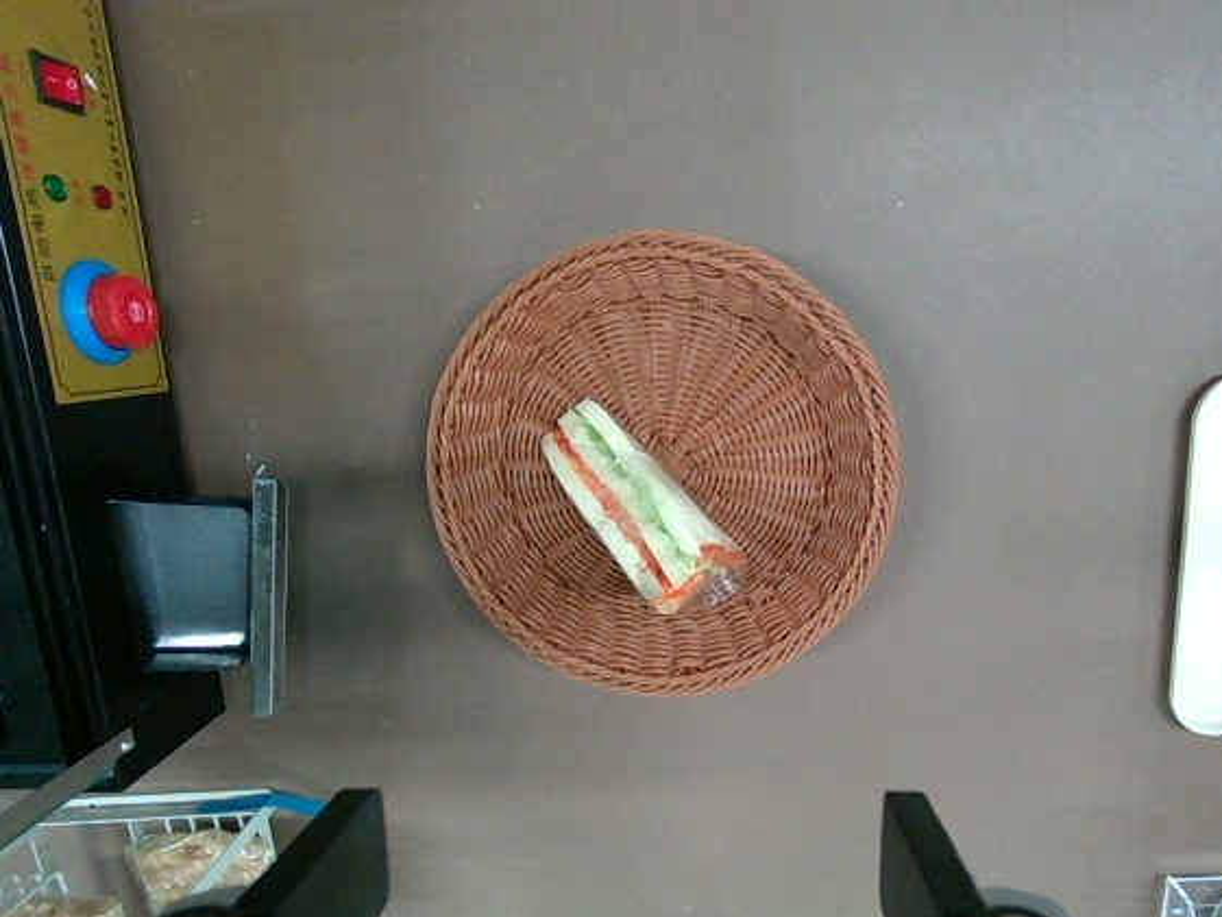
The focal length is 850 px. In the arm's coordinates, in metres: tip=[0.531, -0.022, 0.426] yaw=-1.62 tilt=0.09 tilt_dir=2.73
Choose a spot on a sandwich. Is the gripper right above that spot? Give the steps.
Sandwich: at (669, 549)
Going straight down, the gripper lands at: (700, 458)
Gap right in the image ≈ -0.014 m
Gap up in the image ≈ -0.036 m
Image right, in the arm's axes = (cos(yaw), sin(yaw)) = (cos(-1.62), sin(-1.62)) = (-0.049, -0.999)
Image up, in the arm's axes = (-sin(yaw), cos(yaw)) = (0.999, -0.049)
Move = gap right × image right + gap up × image up = -0.014 × (-0.049, -0.999) + (-0.036) × (0.999, -0.049) = (-0.035, 0.016) m
New position = tip + move = (0.531, -0.022) + (-0.035, 0.016) = (0.496, -0.006) m
Length of the move = √((-0.035)² + 0.016²) = 0.038 m
Lined up (within 0.02 m)? 0.038 ≥ 0.02, so no
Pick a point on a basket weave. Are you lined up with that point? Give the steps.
Basket weave: at (700, 338)
Going straight down, the gripper lands at: (700, 458)
Gap right in the image ≈ 0.001 m
Gap up in the image ≈ 0.077 m
Image right, in the arm's axes = (cos(yaw), sin(yaw)) = (cos(-1.62), sin(-1.62)) = (-0.049, -0.999)
Image up, in the arm's axes = (-sin(yaw), cos(yaw)) = (0.999, -0.049)
Move = gap right × image right + gap up × image up = 0.001 × (-0.049, -0.999) + 0.077 × (0.999, -0.049) = (0.077, -0.005) m
New position = tip + move = (0.531, -0.022) + (0.077, -0.005) = (0.608, -0.027) m
Length of the move = √(0.077² + (-0.005)²) = 0.077 m
Lined up (within 0.02 m)? 0.077 ≥ 0.02, so no
